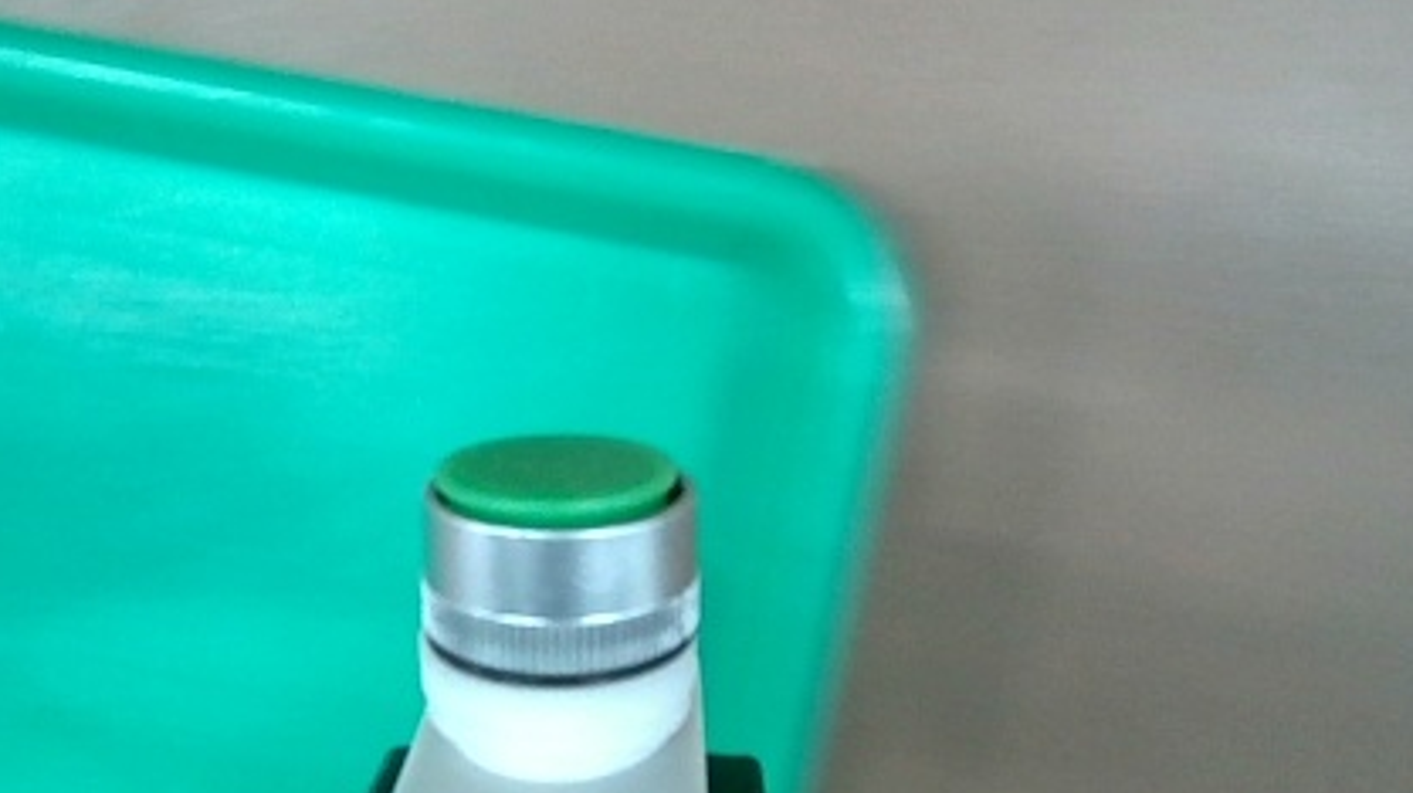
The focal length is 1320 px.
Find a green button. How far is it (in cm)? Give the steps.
Location: (554, 486)
Opposite edges: (435, 482), (676, 482)
Size in pixels = 676 - 435 = 241 px
Physical size ≈ 2.4 cm
Distance = focal length · physical size / size in pixels = 1320 · 2.4 / 241 = 13.1 cm
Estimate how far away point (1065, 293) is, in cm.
25.8
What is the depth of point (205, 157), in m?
0.253
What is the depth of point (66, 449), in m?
0.267
